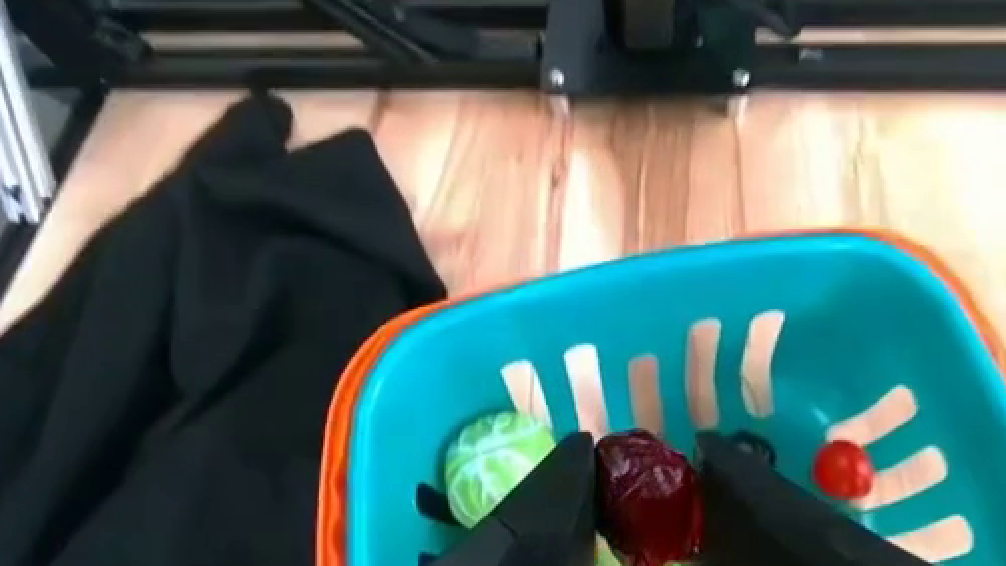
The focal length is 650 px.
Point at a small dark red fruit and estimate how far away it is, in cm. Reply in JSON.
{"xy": [841, 467], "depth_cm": 27.4}
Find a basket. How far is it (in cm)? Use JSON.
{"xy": [801, 337], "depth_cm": 27.8}
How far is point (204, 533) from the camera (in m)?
0.28
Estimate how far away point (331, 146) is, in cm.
35.3
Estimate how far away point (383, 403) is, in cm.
22.5
